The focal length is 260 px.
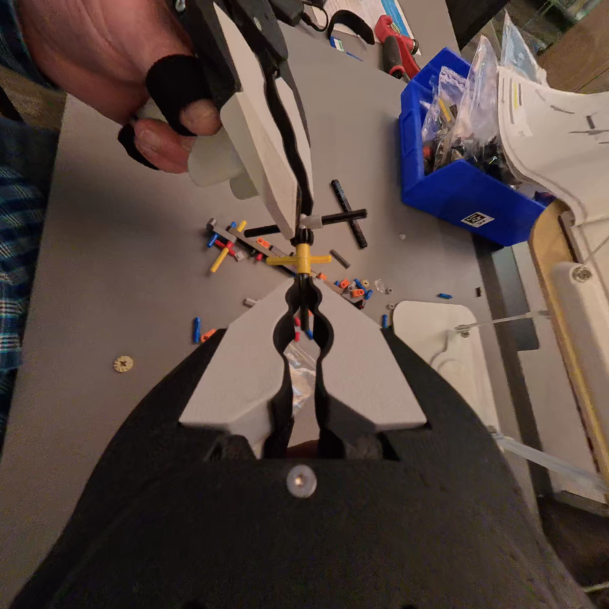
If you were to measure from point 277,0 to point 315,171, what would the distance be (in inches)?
11.78

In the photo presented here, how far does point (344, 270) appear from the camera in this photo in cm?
32.9

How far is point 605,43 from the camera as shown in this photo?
6.477ft

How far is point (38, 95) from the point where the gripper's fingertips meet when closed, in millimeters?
1297

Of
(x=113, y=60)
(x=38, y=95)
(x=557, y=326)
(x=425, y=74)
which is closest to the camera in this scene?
(x=113, y=60)

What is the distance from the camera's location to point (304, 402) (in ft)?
0.865

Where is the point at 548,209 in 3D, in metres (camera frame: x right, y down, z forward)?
(0.210, -0.082, 0.221)

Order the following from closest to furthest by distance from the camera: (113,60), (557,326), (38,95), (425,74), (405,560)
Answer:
(405,560)
(113,60)
(557,326)
(425,74)
(38,95)

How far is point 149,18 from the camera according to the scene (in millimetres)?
117

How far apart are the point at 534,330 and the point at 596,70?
3070mm

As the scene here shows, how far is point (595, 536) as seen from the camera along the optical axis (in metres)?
0.311

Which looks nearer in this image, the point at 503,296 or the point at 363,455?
the point at 363,455

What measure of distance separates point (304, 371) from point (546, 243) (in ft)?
0.809

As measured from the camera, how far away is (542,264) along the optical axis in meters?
0.218

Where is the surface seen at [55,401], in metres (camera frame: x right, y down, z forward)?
(-0.185, 0.072, 0.190)

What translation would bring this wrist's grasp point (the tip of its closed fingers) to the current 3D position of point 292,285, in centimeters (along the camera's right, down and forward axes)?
(-0.6, 0.6, -3.1)

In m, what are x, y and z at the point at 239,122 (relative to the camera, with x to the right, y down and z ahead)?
(-0.029, -0.081, 0.114)

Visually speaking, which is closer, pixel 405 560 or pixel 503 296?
pixel 405 560

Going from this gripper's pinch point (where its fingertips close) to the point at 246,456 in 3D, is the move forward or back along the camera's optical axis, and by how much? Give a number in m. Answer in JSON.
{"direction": "back", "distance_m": 0.096}

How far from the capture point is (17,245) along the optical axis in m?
0.209

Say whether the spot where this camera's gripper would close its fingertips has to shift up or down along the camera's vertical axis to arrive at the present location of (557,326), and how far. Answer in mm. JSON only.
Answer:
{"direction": "down", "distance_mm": 33}

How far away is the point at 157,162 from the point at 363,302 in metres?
0.231

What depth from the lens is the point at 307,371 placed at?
274mm

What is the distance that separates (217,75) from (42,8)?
4.05 inches

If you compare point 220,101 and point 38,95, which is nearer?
point 220,101

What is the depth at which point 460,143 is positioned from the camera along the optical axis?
360mm

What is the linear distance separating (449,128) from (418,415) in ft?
1.518
